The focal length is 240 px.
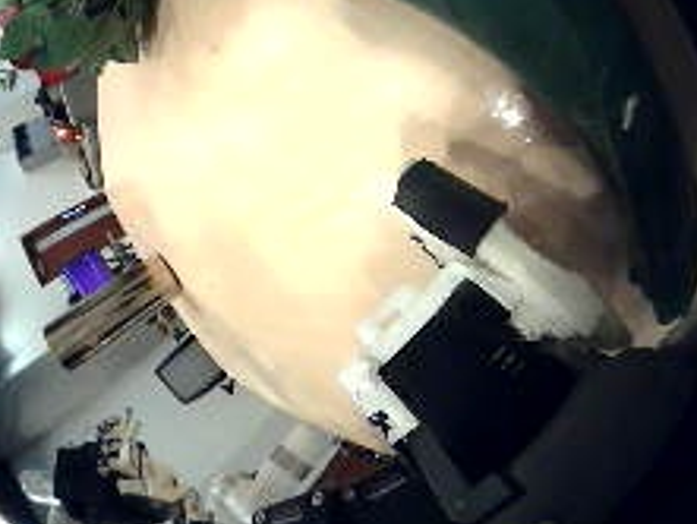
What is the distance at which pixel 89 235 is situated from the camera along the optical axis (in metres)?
2.396

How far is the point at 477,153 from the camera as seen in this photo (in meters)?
0.077

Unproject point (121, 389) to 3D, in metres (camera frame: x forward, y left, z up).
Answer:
(1.541, 2.043, -1.407)

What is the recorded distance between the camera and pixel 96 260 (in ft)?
3.974

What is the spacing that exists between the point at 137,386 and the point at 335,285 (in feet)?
9.088

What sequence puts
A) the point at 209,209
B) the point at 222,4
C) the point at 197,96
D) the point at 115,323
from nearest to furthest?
the point at 222,4 → the point at 197,96 → the point at 209,209 → the point at 115,323

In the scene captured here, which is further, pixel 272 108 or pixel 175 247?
pixel 175 247

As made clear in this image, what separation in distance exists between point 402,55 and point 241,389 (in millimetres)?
2556

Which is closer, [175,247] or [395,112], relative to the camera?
[395,112]

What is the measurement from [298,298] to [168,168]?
18.4cm

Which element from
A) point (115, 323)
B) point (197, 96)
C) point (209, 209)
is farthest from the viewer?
point (115, 323)

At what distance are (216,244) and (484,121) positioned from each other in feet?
0.761

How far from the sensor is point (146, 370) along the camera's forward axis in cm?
178.5

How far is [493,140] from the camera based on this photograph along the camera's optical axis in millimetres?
72

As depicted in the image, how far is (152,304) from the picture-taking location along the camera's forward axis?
1.179ft

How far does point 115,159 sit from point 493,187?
0.537 m

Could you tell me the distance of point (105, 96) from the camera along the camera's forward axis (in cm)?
17.9

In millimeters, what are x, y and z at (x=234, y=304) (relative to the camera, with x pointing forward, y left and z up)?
(277, 137, -57)

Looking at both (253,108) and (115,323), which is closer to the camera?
(253,108)

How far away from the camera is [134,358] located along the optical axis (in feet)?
5.840

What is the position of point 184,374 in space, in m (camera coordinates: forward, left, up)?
(1.644, 1.287, -1.013)

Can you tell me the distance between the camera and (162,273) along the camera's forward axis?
367 millimetres

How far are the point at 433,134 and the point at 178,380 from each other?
2331 millimetres
